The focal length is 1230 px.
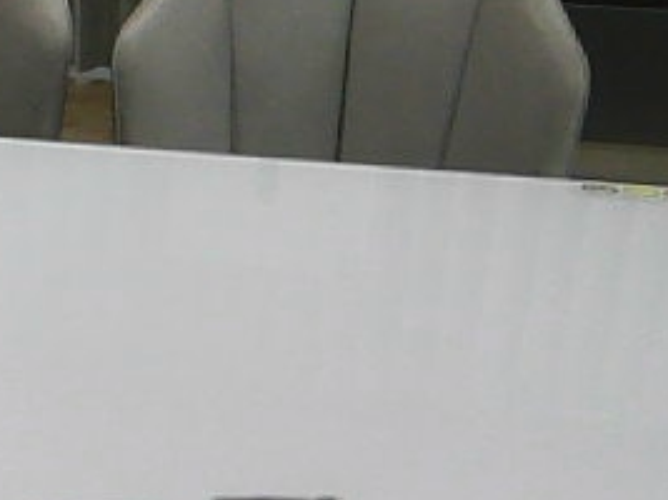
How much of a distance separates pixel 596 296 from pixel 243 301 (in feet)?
0.658

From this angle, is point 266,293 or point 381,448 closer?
point 381,448

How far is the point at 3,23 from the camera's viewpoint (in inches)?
51.38

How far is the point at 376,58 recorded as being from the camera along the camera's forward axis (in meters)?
1.341

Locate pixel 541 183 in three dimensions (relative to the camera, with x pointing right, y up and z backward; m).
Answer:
(0.144, 0.047, -0.904)

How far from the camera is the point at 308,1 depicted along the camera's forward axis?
1339 mm

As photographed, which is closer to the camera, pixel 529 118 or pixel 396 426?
pixel 396 426

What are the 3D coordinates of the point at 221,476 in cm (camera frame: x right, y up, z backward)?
(-4.6, -9.2, -50.0)

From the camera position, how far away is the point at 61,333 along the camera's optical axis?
607 mm

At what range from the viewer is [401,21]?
4.361 ft

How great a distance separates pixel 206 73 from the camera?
1295mm

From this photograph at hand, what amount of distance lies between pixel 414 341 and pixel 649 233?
0.250m

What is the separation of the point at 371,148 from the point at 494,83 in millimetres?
150

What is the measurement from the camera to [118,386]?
22.17 inches

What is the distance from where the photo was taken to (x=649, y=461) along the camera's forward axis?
553 millimetres

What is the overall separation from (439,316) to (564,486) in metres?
0.165

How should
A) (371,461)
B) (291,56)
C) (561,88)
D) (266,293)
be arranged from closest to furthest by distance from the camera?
(371,461) < (266,293) < (561,88) < (291,56)

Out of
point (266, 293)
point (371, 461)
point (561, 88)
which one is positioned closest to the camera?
point (371, 461)

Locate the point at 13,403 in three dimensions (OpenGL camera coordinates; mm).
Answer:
(-142, -69, -535)

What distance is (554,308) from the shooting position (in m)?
0.699

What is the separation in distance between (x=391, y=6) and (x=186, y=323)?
0.775 meters

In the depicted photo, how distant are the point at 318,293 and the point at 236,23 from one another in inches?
27.37
